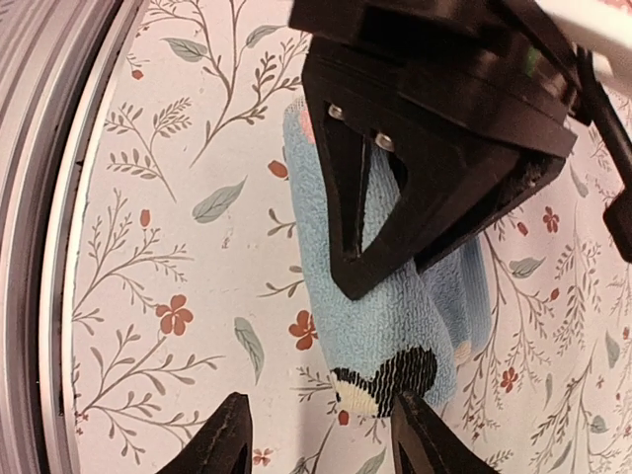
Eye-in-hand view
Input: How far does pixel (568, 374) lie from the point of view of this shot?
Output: 168 mm.
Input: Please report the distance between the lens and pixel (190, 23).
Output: 171 mm.
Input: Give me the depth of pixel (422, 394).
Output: 102 mm.
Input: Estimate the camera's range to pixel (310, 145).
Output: 122 mm.
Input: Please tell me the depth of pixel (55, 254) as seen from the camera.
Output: 154 mm.
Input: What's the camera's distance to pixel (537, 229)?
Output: 181 mm.
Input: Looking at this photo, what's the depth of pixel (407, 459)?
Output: 77 mm.
